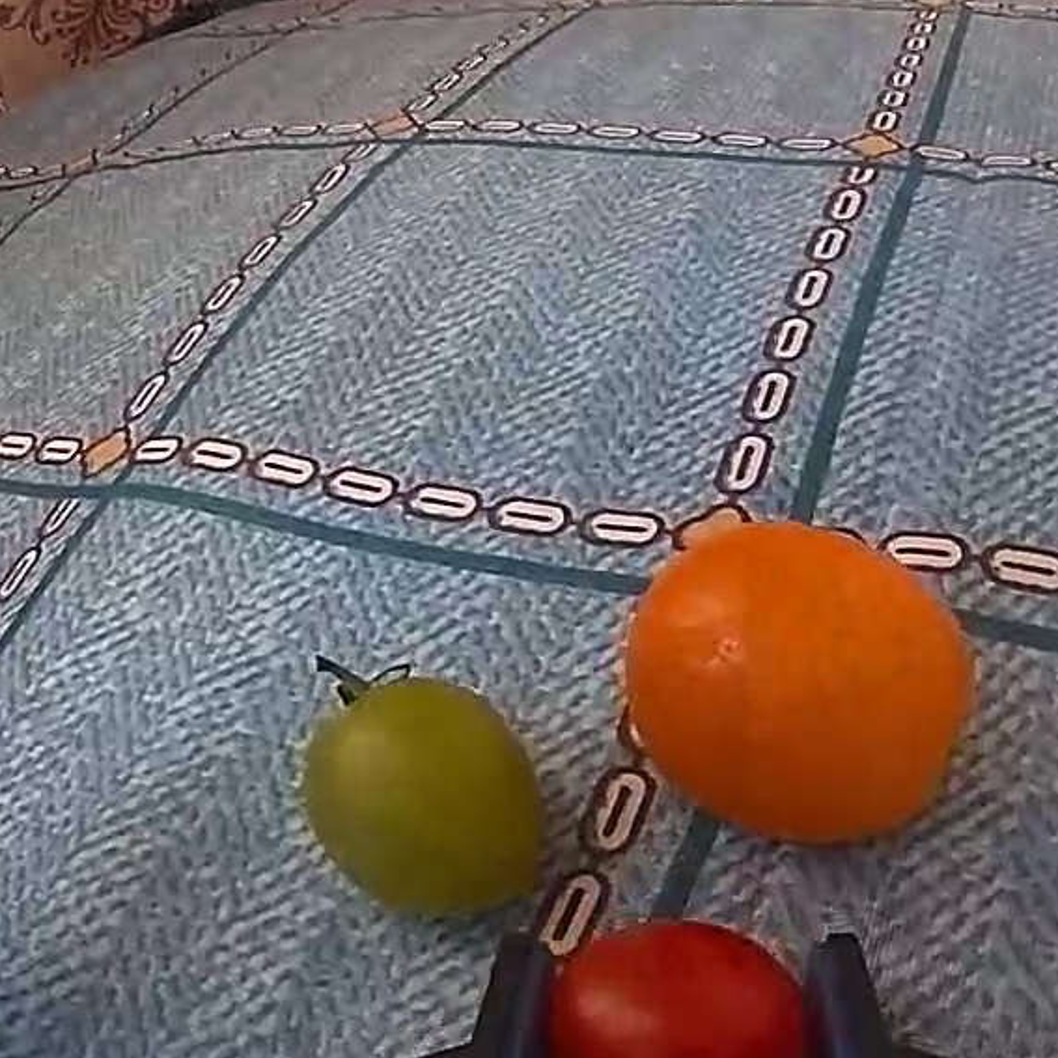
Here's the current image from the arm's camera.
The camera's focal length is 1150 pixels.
For the longest reach from an image edge to the orange fruit @ (792, 670), should the arm enter from the left or right edge?
Left.
Suppose the image is rotated so its right edge becomes the top edge. Would the orange fruit @ (792, 670) be above or below the green tomato @ (418, 788)?
Above.
